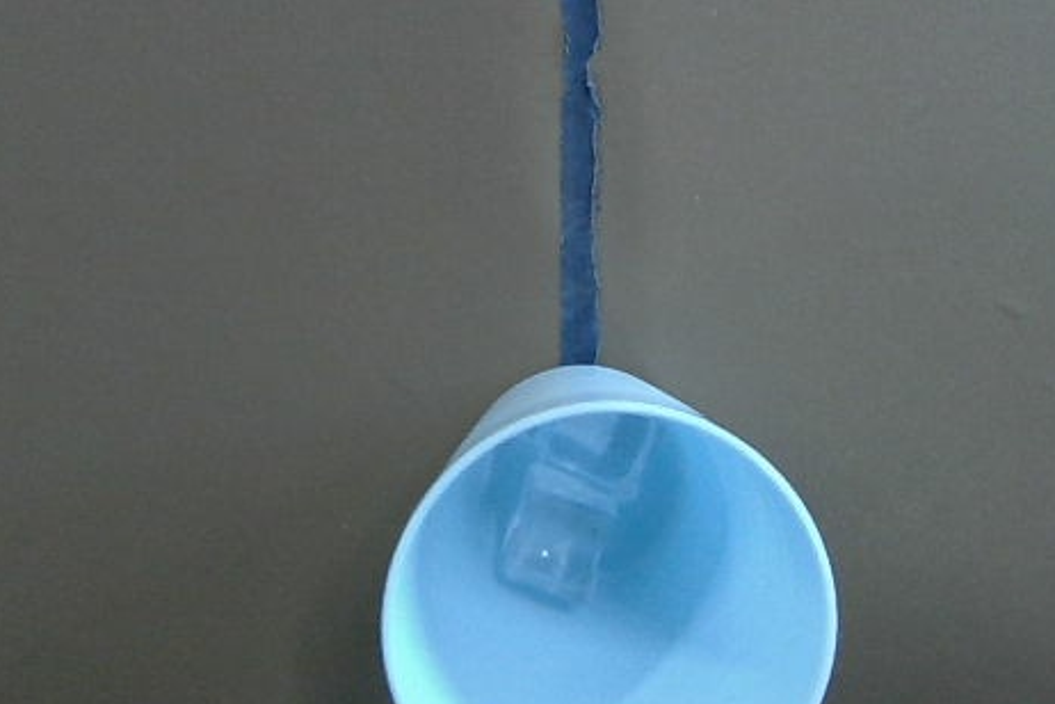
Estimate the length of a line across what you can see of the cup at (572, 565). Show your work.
True size ≈ 7.4 cm
Edges: (391, 565), (827, 565)
Size in the image = 827 − 391 = 436 px
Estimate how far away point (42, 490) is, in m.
0.259
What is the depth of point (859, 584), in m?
0.263
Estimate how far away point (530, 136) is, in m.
0.255
